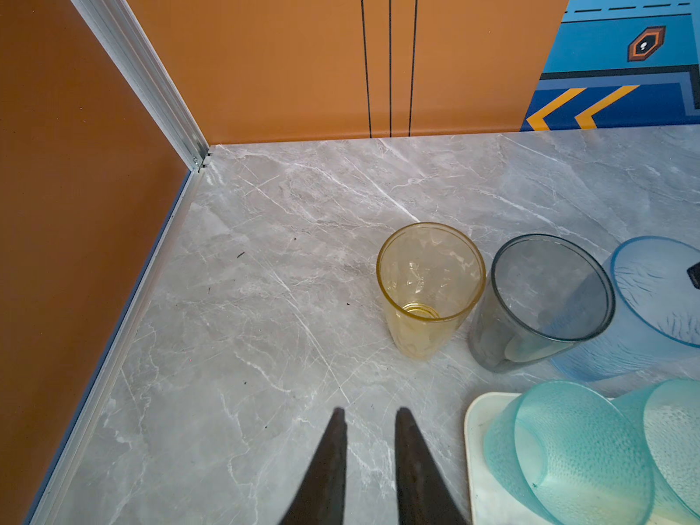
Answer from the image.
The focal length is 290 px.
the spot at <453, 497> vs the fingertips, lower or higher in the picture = lower
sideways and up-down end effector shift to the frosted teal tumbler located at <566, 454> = right 16.2 centimetres and down 15.5 centimetres
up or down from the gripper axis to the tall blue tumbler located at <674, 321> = down
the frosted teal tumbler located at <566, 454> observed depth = 24.1 centimetres
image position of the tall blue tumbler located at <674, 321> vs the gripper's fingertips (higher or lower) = higher
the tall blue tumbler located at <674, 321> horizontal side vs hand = right
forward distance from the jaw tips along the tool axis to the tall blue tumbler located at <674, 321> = 13.0 centimetres
